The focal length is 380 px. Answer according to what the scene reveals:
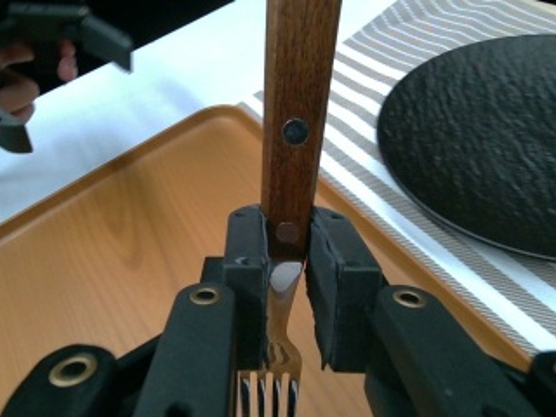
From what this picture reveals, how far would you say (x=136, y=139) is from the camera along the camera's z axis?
359 mm

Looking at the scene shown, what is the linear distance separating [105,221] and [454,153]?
26.6 cm

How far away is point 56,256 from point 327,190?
8.37 inches

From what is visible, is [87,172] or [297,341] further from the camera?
[87,172]

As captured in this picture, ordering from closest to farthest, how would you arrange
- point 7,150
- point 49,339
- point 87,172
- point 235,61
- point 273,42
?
point 273,42 → point 7,150 → point 49,339 → point 87,172 → point 235,61

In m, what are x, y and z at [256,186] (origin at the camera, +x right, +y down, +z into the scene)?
(-0.017, -0.017, 0.290)

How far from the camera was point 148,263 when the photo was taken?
0.860ft

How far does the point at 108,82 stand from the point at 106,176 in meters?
0.18

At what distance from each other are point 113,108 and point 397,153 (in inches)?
12.05

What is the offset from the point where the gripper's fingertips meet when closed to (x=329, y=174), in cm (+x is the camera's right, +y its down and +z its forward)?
(3.8, -3.2, 17.7)

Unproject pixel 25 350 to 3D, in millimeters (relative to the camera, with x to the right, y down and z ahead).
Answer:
(-167, 94, 235)

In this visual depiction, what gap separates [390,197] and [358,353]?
20.5 centimetres

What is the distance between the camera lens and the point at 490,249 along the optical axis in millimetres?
232

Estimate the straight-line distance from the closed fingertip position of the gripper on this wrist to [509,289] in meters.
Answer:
0.17

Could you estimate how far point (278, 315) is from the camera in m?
0.09

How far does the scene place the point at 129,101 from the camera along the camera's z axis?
40.6 centimetres

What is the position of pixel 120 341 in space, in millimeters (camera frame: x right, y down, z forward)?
(-98, 83, 228)

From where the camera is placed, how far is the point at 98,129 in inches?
15.12

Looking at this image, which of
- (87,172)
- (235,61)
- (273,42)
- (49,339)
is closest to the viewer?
(273,42)

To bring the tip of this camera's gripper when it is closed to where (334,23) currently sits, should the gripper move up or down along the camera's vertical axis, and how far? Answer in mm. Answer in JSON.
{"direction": "up", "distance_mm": 41}

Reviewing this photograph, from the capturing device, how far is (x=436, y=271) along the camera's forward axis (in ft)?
0.75

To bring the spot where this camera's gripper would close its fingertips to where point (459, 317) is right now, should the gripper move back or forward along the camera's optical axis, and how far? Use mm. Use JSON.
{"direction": "forward", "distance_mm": 91}

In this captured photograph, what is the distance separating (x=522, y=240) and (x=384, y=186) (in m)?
0.09

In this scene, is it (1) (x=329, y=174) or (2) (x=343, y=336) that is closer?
(2) (x=343, y=336)

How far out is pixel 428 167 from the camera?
260 mm

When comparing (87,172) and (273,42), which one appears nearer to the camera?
(273,42)

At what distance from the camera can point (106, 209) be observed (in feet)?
0.99
